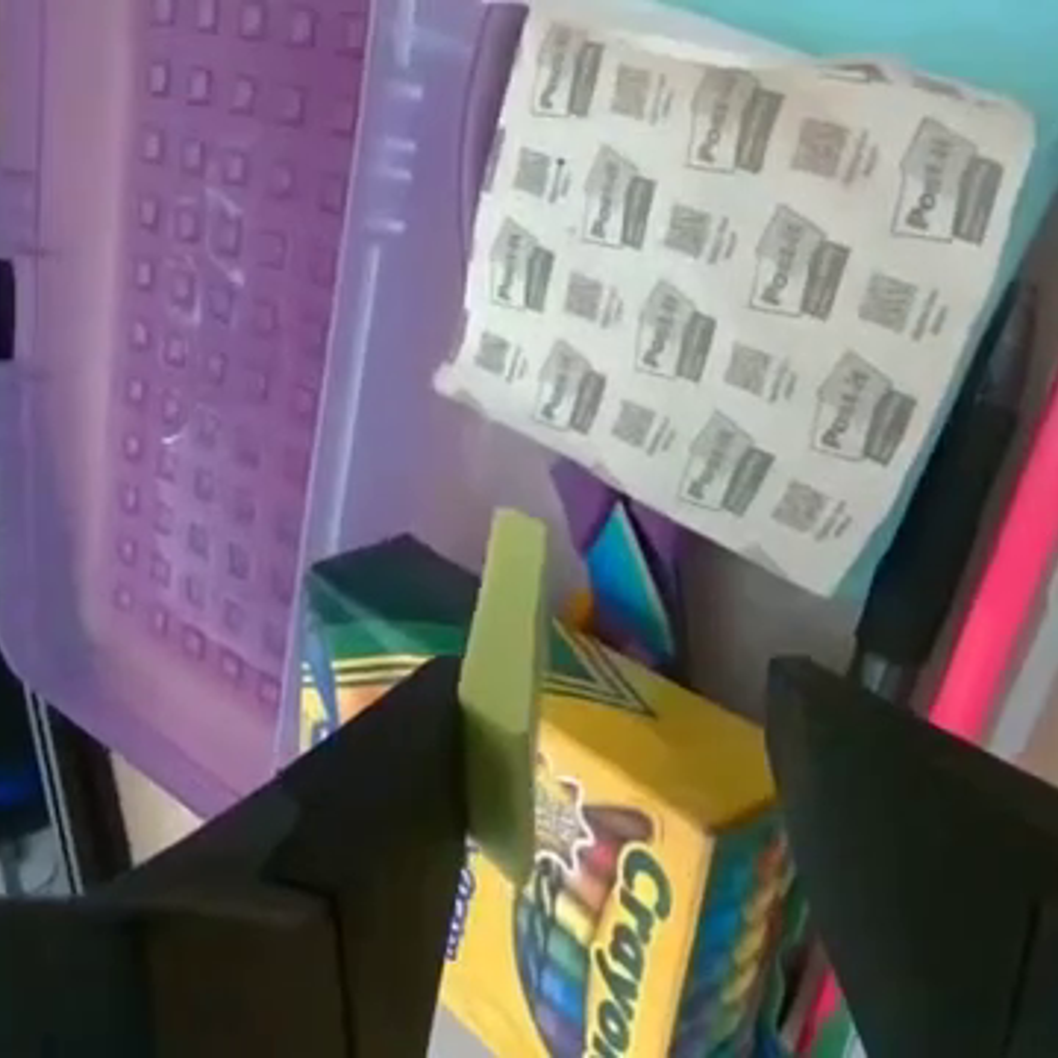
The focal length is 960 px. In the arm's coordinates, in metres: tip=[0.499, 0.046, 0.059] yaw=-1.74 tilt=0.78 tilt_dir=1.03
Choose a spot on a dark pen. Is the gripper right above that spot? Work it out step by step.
Dark pen: at (947, 504)
Going straight down, the gripper lands at: (624, 703)
Offset right in the image ~ 0.019 m
Offset up in the image ~ 0.021 m
Image right, in the arm's axes = (cos(yaw), sin(yaw)) = (cos(-1.74), sin(-1.74)) = (-0.168, -0.986)
Image up, in the arm's axes = (-sin(yaw), cos(yaw)) = (0.986, -0.168)
Move = offset right * image right + offset up * image up = 0.019 * (-0.168, -0.986) + 0.021 * (0.986, -0.168) = (0.018, -0.022) m
Target = tip + move = (0.499, 0.046) + (0.018, -0.022) = (0.517, 0.024) m
Distance to move = sqrt(0.018**2 + (-0.022)**2) = 0.028 m
Lined up (within 0.02 m)? 0.028 >= 0.02, so no
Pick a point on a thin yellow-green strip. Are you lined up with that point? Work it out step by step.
Thin yellow-green strip: at (506, 692)
Going straight down, the gripper lands at: (624, 703)
Offset right in the image ~ 0.002 m
Offset up in the image ~ 0.005 m
Image right, in the arm's axes = (cos(yaw), sin(yaw)) = (cos(-1.74), sin(-1.74)) = (-0.168, -0.986)
Image up, in the arm's axes = (-sin(yaw), cos(yaw)) = (0.986, -0.168)
Move = offset right * image right + offset up * image up = 0.002 * (-0.168, -0.986) + 0.005 * (0.986, -0.168) = (0.005, -0.003) m
Target = tip + move = (0.499, 0.046) + (0.005, -0.003) = (0.504, 0.043) m
Distance to move = sqrt(0.005**2 + (-0.003)**2) = 0.006 m
Lined up (within 0.02 m)? 0.006 < 0.02, so yes
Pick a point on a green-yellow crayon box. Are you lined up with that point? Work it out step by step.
Green-yellow crayon box: at (601, 880)
Going straight down, the gripper lands at: (624, 703)
Offset right in the image ~ -0.020 m
Offset up in the image ~ -0.035 m
Image right, in the arm's axes = (cos(yaw), sin(yaw)) = (cos(-1.74), sin(-1.74)) = (-0.168, -0.986)
Image up, in the arm's axes = (-sin(yaw), cos(yaw)) = (0.986, -0.168)
Move = offset right * image right + offset up * image up = -0.020 * (-0.168, -0.986) + (-0.035) * (0.986, -0.168) = (-0.031, 0.026) m
Target = tip + move = (0.499, 0.046) + (-0.031, 0.026) = (0.468, 0.072) m
Distance to move = sqrt((-0.031)**2 + 0.026**2) = 0.040 m
Lined up (within 0.02 m)? 0.040 >= 0.02, so no
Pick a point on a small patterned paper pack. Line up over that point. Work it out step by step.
Small patterned paper pack: at (747, 295)
Going straight down, the gripper lands at: (624, 703)
Offset right in the image ~ 0.000 m
Offset up in the image ~ 0.050 m
Image right, in the arm's axes = (cos(yaw), sin(yaw)) = (cos(-1.74), sin(-1.74)) = (-0.168, -0.986)
Image up, in the arm's axes = (-sin(yaw), cos(yaw)) = (0.986, -0.168)
Move = offset right * image right + offset up * image up = 0.000 * (-0.168, -0.986) + 0.050 * (0.986, -0.168) = (0.049, -0.008) m
Target = tip + move = (0.499, 0.046) + (0.049, -0.008) = (0.548, 0.038) m
Distance to move = sqrt(0.049**2 + (-0.008)**2) = 0.050 m
Lined up already (within 0.02 m)? 0.050 >= 0.02, so no
